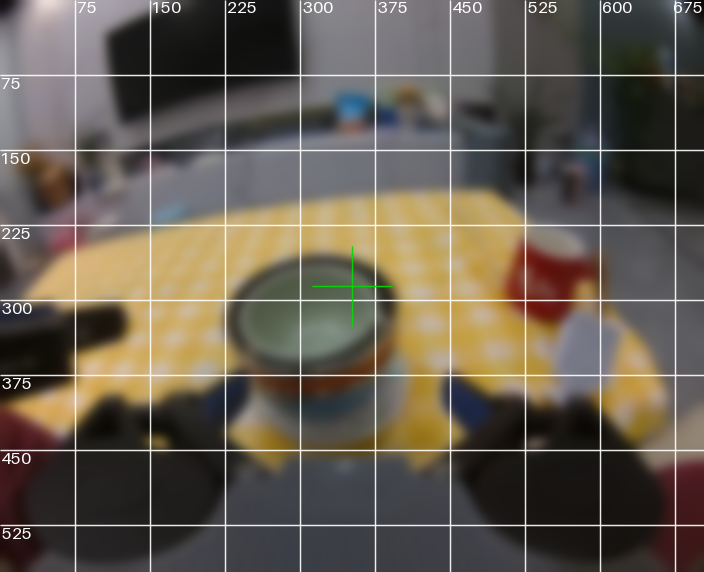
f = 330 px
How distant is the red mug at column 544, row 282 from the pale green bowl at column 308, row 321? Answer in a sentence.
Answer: The red mug at column 544, row 282 lies at a distance from the pale green bowl at column 308, row 321 of about 25.3 cm.
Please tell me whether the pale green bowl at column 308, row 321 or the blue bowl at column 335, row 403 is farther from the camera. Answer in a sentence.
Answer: In terms of distance to the camera, between the pale green bowl at column 308, row 321 and the blue bowl at column 335, row 403 the larger belongs to the pale green bowl.
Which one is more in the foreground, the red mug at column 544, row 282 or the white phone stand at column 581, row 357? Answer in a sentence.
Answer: Depth-wise, of the red mug at column 544, row 282 and the white phone stand at column 581, row 357, the nearer is the white phone stand.
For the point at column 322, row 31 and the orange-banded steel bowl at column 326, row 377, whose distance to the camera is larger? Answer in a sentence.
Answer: Between the point at column 322, row 31 and the orange-banded steel bowl at column 326, row 377, the more distant from the lens is the point at column 322, row 31.
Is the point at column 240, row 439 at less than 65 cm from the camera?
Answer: yes
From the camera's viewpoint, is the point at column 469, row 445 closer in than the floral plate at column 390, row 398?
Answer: yes
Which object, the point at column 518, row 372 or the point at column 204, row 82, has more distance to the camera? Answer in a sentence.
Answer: From the camera's viewpoint, the farther of the point at column 518, row 372 and the point at column 204, row 82 is the point at column 204, row 82.
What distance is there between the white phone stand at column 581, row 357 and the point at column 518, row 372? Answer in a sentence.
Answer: The distance from the white phone stand at column 581, row 357 to the point at column 518, row 372 is 6.8 cm.
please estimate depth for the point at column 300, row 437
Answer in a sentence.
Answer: The camera sees the point at column 300, row 437 at a depth of 25.5 cm.
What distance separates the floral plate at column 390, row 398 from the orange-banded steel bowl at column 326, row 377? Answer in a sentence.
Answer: The vector from the floral plate at column 390, row 398 to the orange-banded steel bowl at column 326, row 377 has a length of 10.2 cm.
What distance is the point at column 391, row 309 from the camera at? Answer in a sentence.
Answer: By my estimate, the point at column 391, row 309 is 22.3 cm from the camera.
